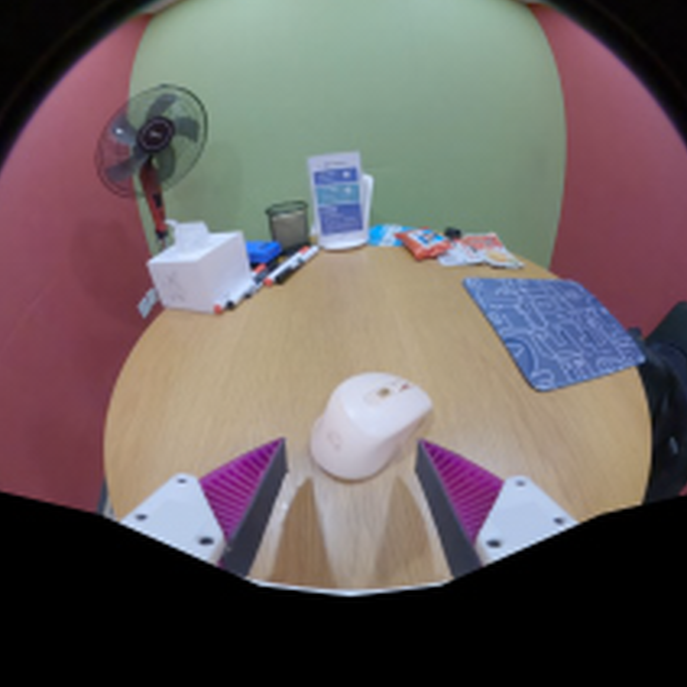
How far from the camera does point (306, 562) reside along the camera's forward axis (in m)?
0.153

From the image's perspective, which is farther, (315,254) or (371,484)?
(315,254)

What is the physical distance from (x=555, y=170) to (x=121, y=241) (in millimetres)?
2372

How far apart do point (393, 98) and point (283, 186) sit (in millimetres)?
671

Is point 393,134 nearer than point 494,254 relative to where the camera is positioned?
No

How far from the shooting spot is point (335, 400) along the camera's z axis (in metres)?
0.216

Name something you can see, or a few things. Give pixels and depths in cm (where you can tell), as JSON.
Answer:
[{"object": "blue-and-white carton", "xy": [338, 199], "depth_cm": 50.3}, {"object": "fan", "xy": [150, 140], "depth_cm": 54.1}, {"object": "white computer mouse", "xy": [371, 422], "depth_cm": 19.9}, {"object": "cup", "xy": [286, 221], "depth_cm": 51.7}, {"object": "round wooden table", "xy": [247, 384], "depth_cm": 29.4}, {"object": "dark chair", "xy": [682, 367]}]

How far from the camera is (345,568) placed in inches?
5.85

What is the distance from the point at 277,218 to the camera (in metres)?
0.510

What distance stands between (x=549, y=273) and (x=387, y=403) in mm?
499

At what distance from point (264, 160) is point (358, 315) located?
1122 mm

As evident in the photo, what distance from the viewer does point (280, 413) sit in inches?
10.31

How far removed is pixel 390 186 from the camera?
1.177m

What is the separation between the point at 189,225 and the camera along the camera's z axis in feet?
1.189

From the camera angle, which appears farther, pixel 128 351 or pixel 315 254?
pixel 128 351

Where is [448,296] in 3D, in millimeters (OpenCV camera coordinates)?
(158, -70, 402)

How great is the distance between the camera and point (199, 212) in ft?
3.885

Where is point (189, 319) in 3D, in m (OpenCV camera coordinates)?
(-0.247, -0.038, 0.406)
